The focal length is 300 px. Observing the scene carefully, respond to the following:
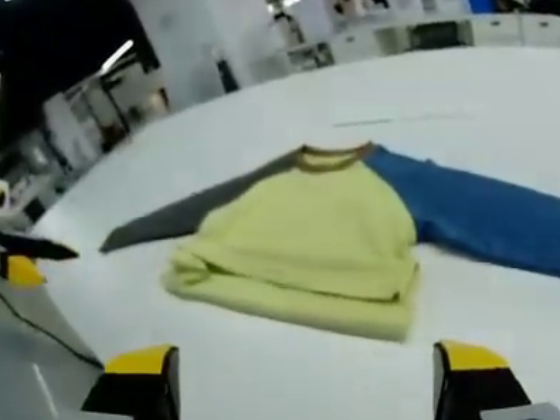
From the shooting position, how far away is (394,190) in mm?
352

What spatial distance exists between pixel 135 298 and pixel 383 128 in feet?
1.625

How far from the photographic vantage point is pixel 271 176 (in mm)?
504

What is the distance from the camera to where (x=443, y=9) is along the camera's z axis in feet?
5.521

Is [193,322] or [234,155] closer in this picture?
[193,322]

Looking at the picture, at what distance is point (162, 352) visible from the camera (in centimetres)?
9.5

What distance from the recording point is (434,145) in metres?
0.400

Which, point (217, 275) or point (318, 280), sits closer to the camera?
point (318, 280)

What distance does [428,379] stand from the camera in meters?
0.172

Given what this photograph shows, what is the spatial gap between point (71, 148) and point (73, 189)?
4.358 meters

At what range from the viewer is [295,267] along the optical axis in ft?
1.038

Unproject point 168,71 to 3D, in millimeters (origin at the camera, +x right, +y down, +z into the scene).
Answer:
(-1344, -1623, 3120)

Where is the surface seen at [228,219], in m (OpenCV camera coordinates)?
(-0.076, 0.014, 0.446)

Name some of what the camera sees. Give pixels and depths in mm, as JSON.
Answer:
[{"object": "shirt", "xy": [309, 239], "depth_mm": 344}]

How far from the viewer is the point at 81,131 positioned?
4772 millimetres

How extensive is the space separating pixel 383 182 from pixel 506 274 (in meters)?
0.203

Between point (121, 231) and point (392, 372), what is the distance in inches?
23.80

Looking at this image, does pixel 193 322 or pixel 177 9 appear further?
pixel 177 9
